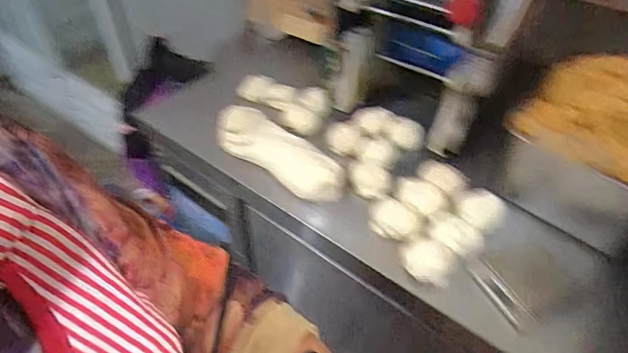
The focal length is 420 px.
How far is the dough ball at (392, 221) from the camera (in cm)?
69.0
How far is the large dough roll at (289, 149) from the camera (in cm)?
78.4
